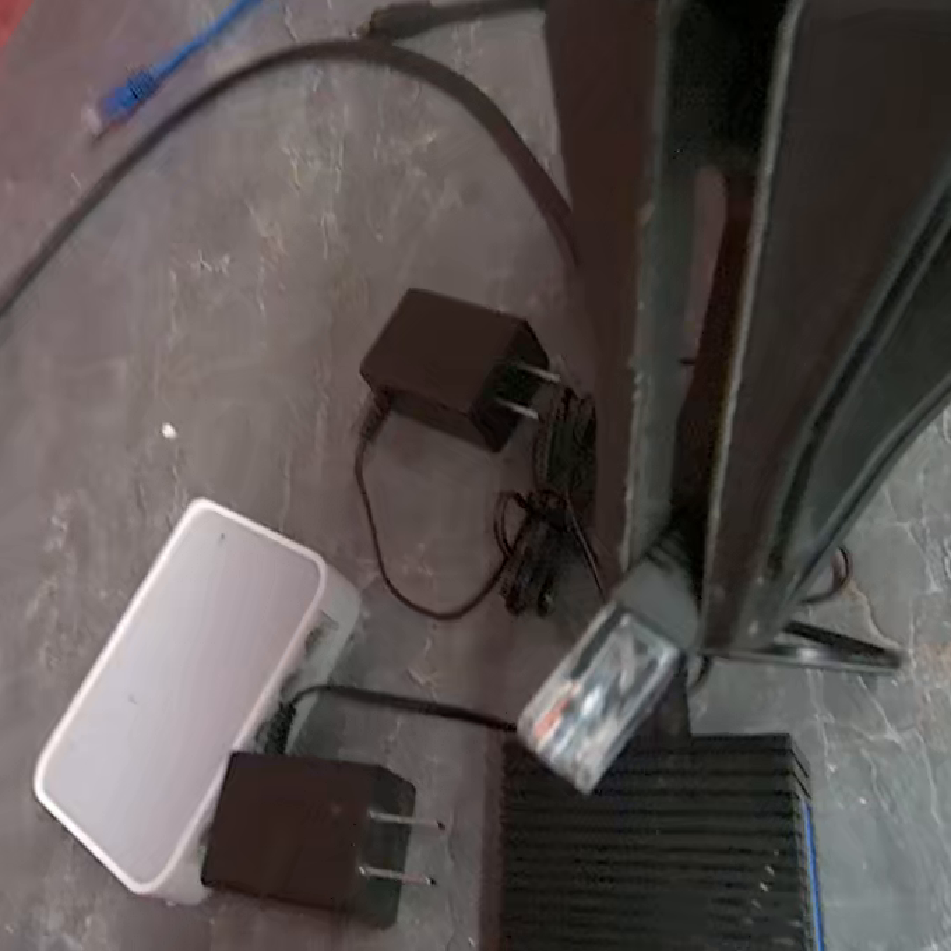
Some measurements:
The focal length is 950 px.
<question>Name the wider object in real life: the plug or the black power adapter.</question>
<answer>black power adapter</answer>
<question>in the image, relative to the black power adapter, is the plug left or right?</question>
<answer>right</answer>
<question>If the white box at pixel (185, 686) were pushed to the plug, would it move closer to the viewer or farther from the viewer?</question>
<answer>closer</answer>
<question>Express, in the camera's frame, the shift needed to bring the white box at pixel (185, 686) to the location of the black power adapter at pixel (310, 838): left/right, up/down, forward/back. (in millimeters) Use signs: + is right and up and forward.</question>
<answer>(+43, -27, -48)</answer>
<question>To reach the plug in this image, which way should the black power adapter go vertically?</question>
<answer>up</answer>
